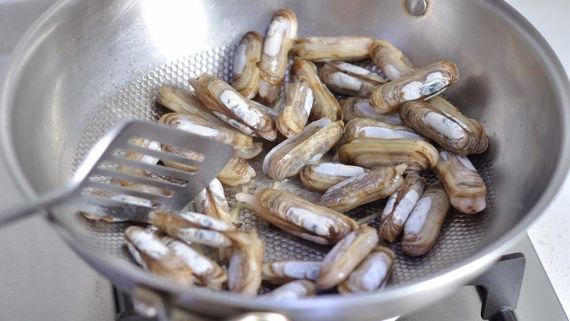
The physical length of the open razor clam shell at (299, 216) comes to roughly 67 mm.
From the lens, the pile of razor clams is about 551 mm away.
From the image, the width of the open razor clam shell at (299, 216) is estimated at 20 mm.
